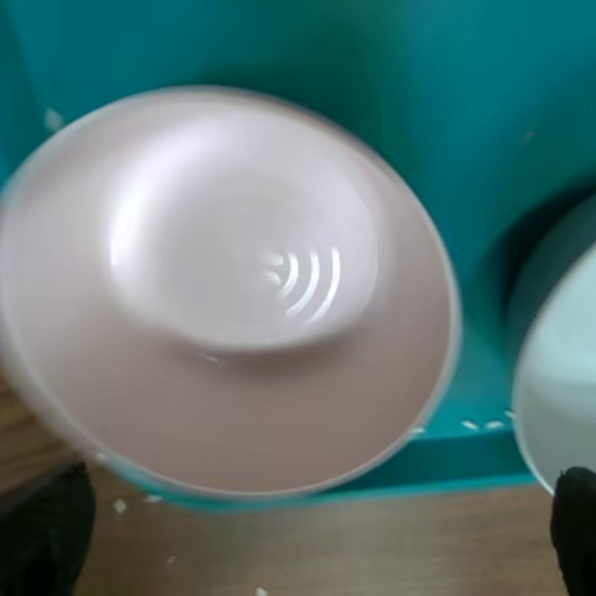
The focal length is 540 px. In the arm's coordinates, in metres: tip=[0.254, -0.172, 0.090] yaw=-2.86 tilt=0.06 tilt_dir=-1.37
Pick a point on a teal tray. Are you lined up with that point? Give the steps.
Teal tray: pixel (480, 85)
Going straight down, the gripper lands at: (323, 299)
Gap right in the image ≈ 0.046 m
Gap up in the image ≈ 0.066 m
Image right, in the arm's axes = (cos(yaw), sin(yaw)) = (cos(-2.86), sin(-2.86)) = (-0.961, -0.278)
Image up, in the arm's axes = (-sin(yaw), cos(yaw)) = (0.278, -0.961)
Move = gap right × image right + gap up × image up = 0.046 × (-0.961, -0.278) + 0.066 × (0.278, -0.961) = (-0.026, -0.076) m
New position = tip + move = (0.254, -0.172) + (-0.026, -0.076) = (0.228, -0.248) m
Length of the move = √((-0.026)² + (-0.076)²) = 0.080 m
Lined up (within 0.02 m)? 0.080 ≥ 0.02, so no
